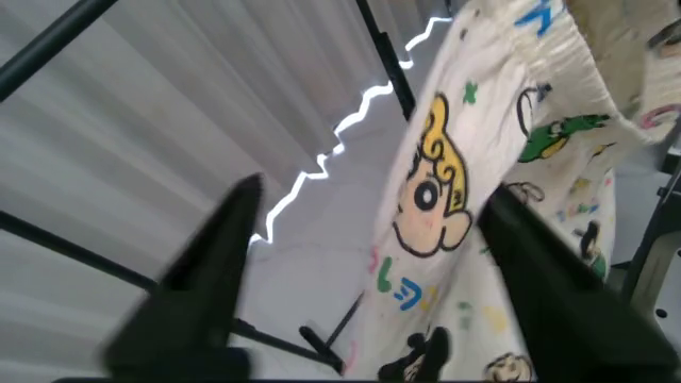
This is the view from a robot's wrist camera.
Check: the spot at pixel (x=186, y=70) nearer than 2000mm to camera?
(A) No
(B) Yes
B
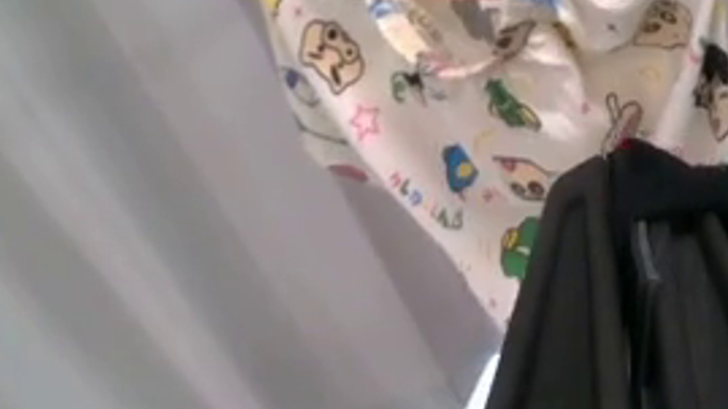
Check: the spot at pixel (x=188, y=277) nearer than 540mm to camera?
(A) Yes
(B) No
B
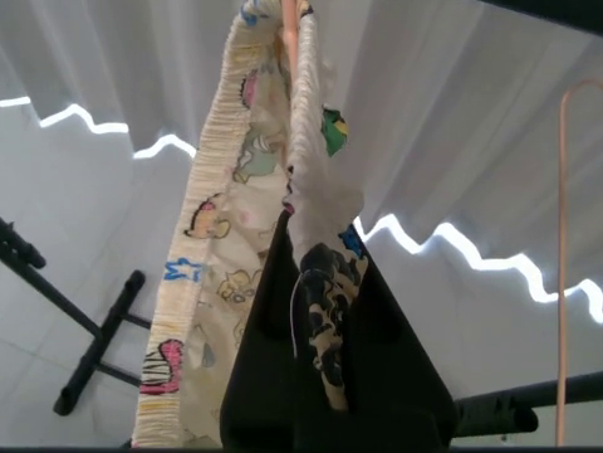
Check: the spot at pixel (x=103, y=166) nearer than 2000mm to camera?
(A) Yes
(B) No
A
